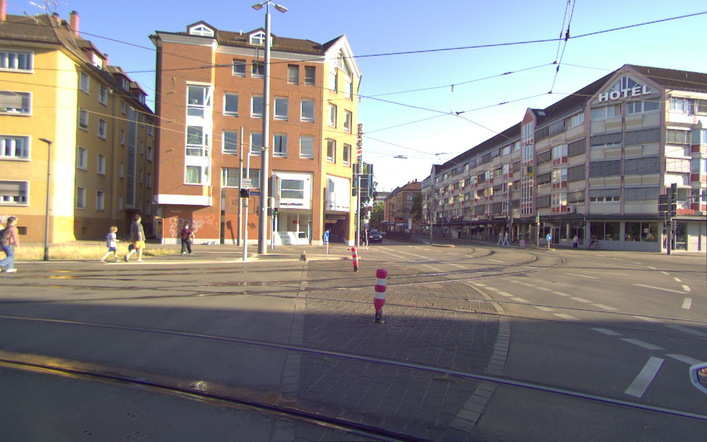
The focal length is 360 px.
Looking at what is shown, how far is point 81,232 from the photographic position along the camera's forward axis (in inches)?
1263

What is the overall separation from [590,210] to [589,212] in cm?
63

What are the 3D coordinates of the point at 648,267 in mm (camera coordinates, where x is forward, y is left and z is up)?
(15404, -12431, -1799)

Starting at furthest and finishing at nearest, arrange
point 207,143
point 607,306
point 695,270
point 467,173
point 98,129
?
point 467,173 > point 98,129 > point 207,143 > point 695,270 > point 607,306

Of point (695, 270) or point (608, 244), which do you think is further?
point (608, 244)

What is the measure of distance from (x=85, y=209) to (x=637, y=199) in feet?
181

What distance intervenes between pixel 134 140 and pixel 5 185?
603 inches

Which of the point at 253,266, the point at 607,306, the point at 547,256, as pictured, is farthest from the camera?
the point at 547,256

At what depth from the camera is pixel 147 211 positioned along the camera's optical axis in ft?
153

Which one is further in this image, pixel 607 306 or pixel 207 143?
pixel 207 143

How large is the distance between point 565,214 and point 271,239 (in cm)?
3518

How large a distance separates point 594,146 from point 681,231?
12.4 m

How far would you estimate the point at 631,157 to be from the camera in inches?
1544

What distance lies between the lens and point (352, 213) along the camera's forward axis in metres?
37.3

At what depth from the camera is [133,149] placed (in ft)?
137

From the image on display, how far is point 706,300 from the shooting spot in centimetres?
799

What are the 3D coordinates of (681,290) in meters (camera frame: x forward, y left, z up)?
(9.11, -8.18, -1.61)

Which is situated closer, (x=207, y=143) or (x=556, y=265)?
(x=556, y=265)

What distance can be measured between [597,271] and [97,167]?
40690mm

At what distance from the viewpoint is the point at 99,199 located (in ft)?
116

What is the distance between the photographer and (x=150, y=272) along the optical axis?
33.9 ft

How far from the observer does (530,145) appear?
56054 millimetres

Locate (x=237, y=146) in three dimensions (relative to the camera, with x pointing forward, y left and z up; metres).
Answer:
(32.12, 10.51, 6.55)
